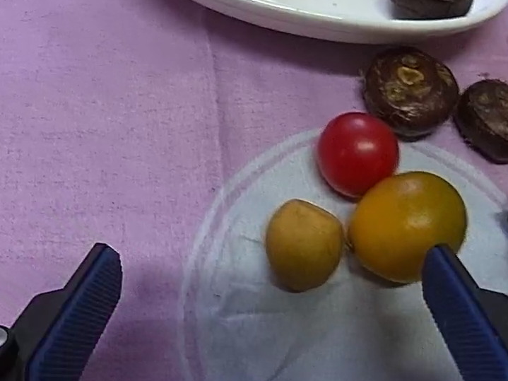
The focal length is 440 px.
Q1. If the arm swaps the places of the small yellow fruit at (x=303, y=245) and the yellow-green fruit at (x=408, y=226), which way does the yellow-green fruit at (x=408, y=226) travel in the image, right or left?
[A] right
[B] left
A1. B

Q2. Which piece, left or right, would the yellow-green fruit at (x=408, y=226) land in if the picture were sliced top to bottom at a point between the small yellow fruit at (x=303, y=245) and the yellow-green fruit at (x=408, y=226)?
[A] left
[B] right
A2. B

